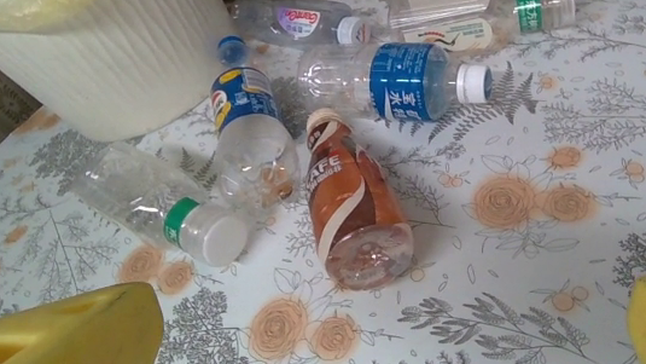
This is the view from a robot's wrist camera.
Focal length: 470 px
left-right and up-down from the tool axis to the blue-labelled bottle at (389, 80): 0.1 cm to the right, 5.4 cm down
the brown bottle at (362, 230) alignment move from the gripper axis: 1.5 cm to the left, 9.7 cm down
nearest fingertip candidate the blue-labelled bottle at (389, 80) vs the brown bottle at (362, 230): brown bottle
